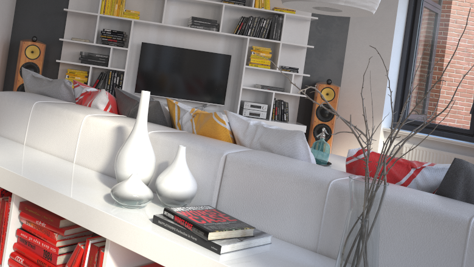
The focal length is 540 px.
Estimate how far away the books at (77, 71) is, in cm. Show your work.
Opposite edges: (67, 71), (88, 73)
Real span ≈ 25.4 cm
Span in the image = √((88 - 67)² + (73 - 71)²) = 21 px
Distance = focal length × real span / span in the image = 540 × 25.4 / 21 = 653.1 cm
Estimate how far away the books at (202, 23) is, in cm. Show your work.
Opposite edges: (188, 21), (219, 26)
Real span ≈ 38.4 cm
Span in the image = √((219 - 188)² + (26 - 21)²) = 31 px
Distance = focal length × real span / span in the image = 540 × 38.4 / 31 = 668.9 cm
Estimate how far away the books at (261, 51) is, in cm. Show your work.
Opposite edges: (250, 49), (271, 51)
Real span ≈ 25.5 cm
Span in the image = √((271 - 250)² + (51 - 49)²) = 21 px
Distance = focal length × real span / span in the image = 540 × 25.5 / 21 = 655.7 cm
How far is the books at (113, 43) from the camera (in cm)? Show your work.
Opposite edges: (101, 42), (124, 44)
Real span ≈ 27.5 cm
Span in the image = √((124 - 101)² + (44 - 42)²) = 23 px
Distance = focal length × real span / span in the image = 540 × 27.5 / 23 = 645.7 cm
